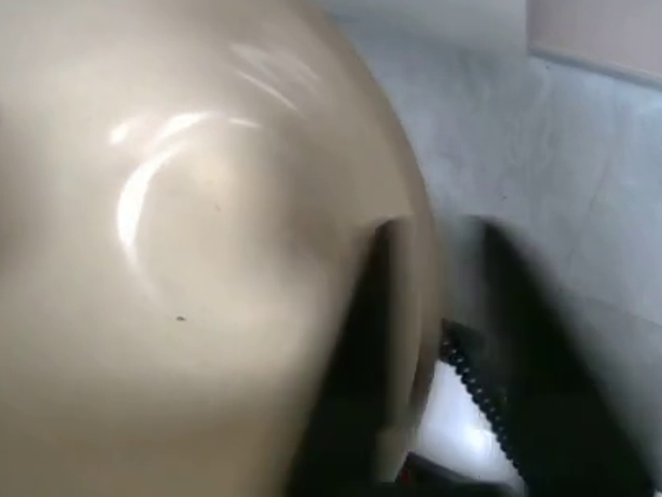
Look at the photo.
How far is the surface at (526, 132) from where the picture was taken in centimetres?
65.2 centimeters
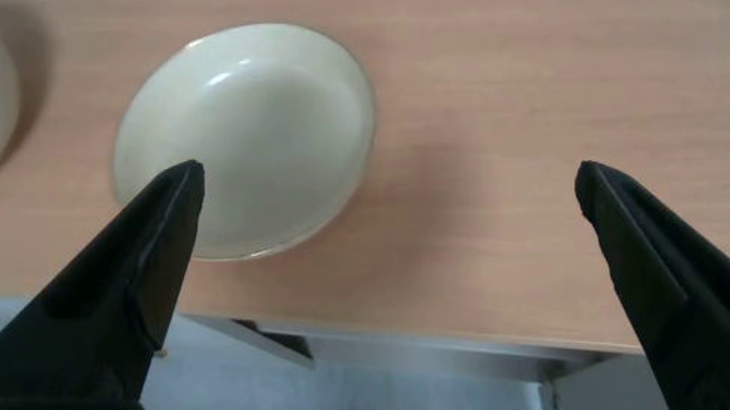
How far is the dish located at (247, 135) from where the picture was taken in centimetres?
28.7 centimeters
